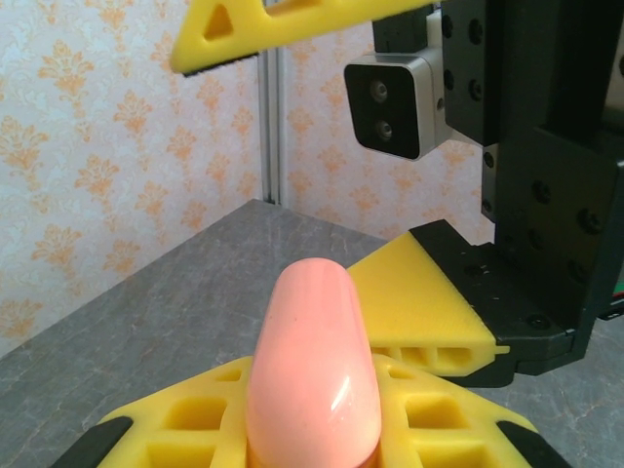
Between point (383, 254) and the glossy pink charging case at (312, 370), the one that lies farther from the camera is point (383, 254).
